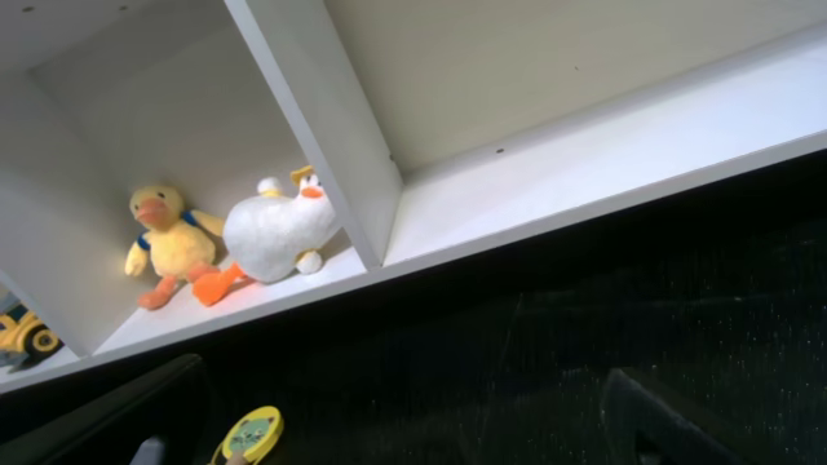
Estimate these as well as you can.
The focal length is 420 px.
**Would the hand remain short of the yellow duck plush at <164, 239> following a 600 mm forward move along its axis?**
Nope

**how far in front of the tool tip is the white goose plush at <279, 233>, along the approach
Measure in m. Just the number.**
0.24

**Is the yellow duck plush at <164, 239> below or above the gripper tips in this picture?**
Above

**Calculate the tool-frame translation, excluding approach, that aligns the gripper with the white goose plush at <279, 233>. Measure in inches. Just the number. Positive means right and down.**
(-5, 4)

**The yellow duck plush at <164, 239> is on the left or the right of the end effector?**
left

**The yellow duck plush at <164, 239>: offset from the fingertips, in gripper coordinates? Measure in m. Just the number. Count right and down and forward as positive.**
(-0.27, 0.15, 0.32)

